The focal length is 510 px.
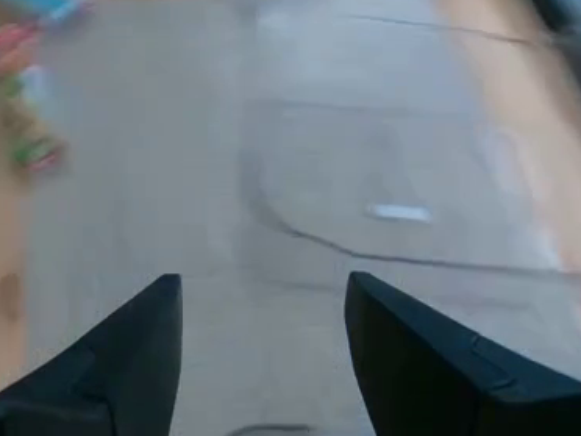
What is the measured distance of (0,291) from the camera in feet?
0.961

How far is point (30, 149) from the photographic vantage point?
325mm

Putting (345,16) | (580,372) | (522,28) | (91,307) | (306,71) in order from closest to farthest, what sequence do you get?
(91,307) → (580,372) → (306,71) → (345,16) → (522,28)

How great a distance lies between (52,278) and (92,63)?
0.175 meters

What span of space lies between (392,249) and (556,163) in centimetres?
16.6

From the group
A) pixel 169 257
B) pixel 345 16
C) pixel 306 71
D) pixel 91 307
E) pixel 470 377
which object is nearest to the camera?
pixel 470 377

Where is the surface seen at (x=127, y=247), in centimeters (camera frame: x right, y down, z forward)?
(-10.8, 2.0, 32.3)

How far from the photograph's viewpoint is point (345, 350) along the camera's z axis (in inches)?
12.96

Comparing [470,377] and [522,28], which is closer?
[470,377]

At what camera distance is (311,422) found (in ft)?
1.006

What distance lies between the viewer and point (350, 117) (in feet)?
1.331

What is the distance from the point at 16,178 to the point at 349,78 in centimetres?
26.8

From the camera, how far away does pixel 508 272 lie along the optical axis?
1.243 ft

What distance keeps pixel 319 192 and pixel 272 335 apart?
0.358 ft

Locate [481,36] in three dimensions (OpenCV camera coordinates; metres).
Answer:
(0.169, -0.162, 0.476)

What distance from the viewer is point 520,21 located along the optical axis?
19.49 inches

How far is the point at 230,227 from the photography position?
346 millimetres

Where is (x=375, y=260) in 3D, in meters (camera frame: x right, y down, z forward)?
(0.057, 0.029, 0.360)

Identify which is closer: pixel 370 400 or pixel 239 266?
pixel 370 400

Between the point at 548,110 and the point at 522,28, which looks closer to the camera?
the point at 548,110

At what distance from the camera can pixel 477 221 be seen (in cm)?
39.1

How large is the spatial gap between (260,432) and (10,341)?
0.158 m

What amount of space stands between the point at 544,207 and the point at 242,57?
0.849 feet
